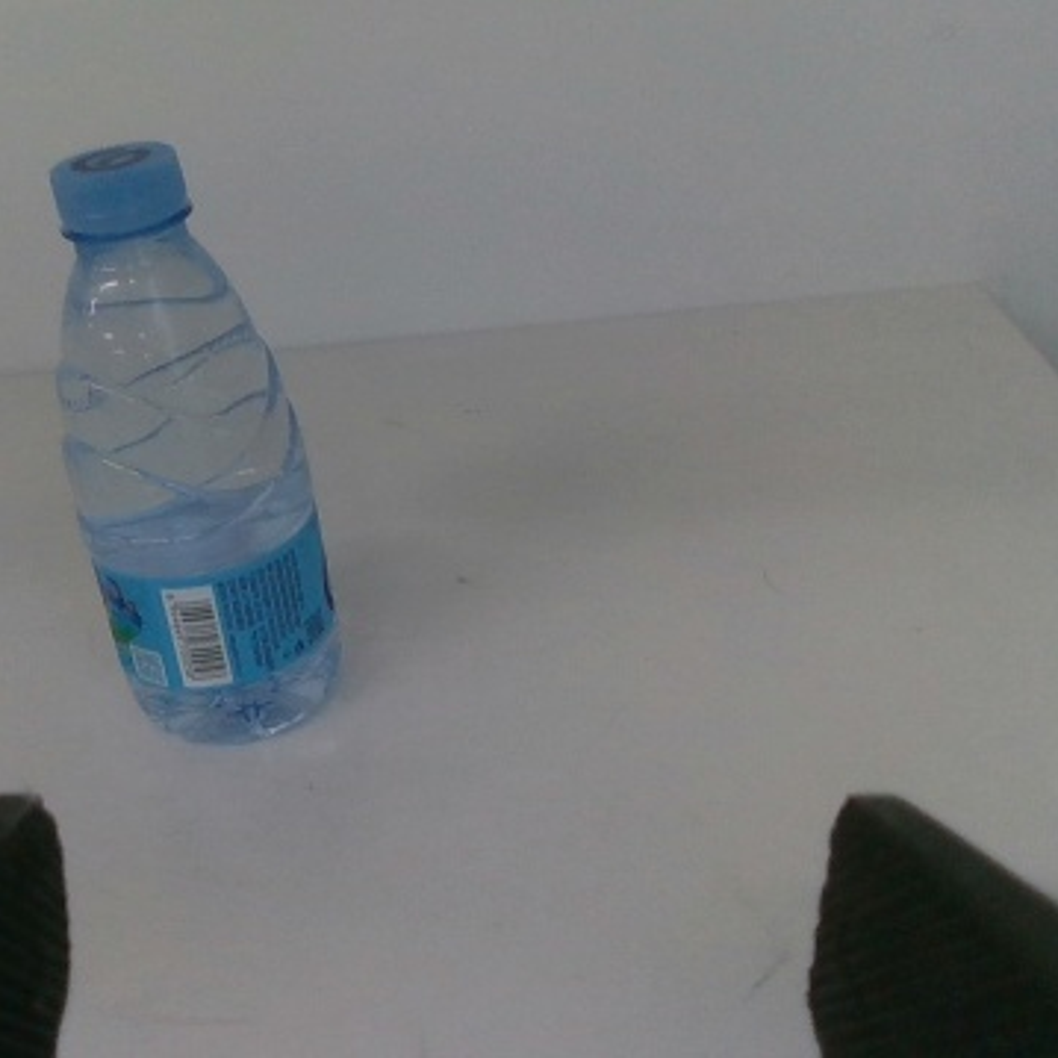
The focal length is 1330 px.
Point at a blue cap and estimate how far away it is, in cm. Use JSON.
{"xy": [122, 198], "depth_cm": 31.5}
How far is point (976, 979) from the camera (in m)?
0.090
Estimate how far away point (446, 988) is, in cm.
30.8
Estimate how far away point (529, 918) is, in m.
0.322
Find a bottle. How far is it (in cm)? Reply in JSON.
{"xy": [187, 464], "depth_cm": 34.0}
